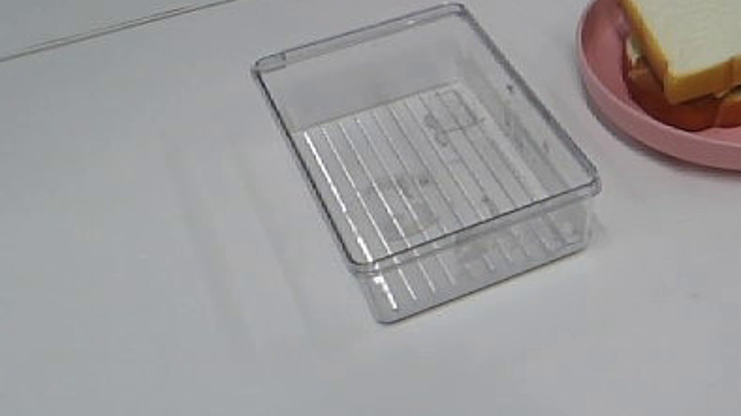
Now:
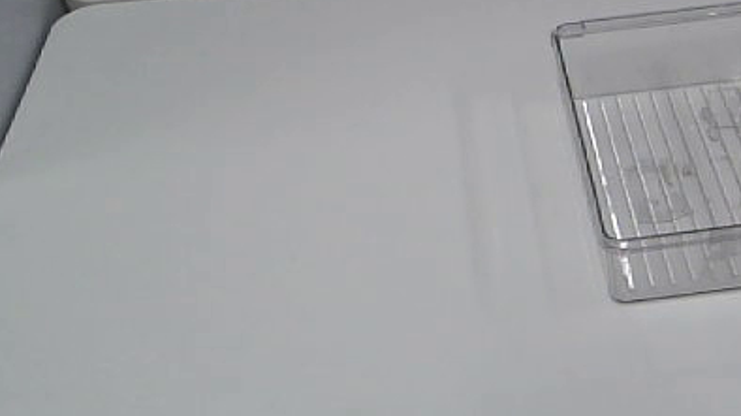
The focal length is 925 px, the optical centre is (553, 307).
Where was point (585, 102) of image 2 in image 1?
[307, 133]
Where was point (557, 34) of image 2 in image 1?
[258, 70]
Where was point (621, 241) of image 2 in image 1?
[373, 263]
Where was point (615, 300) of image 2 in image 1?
[382, 323]
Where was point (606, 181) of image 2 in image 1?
[346, 208]
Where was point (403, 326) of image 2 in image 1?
[162, 406]
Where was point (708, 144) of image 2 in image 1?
[438, 149]
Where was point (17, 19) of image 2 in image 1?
out of view
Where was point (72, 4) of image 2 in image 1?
out of view
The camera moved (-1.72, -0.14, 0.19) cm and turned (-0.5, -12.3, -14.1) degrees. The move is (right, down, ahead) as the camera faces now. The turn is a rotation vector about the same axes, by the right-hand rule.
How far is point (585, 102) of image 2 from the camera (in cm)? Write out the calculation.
Match in image 1: (307, 133)
Lens distortion: small
Without the rotation = (307, 133) rotated by (0.5, 12.3, 14.1) degrees = (558, 100)
Disparity in x = 558 - 585 = -27 px
Pixels from centre = 558 - 553 = 5 px
Depth = (focal length * move right - pixels from centre * move ahead) / disparity = (925 * (-1.72) - 5 * 0.19) / (-27) = (-1591 - 0.95) / (-27) = -1591.95 / (-27) = 59.0 cm
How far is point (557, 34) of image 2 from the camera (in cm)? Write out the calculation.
Match in image 1: (258, 70)
Lens distortion: small
Without the rotation = (258, 70) rotated by (0.5, 12.3, 14.1) degrees = (528, 32)
Disparity in x = 528 - 557 = -29 px
Pixels from centre = 528 - 553 = -25 px
Depth = (focal length * move right - pixels from centre * move ahead) / disparity = (925 * (-1.72) - (-25) * 0.19) / (-29) = (-1591 - (-4.75)) / (-29) = -1586.25 / (-29) = 54.7 cm
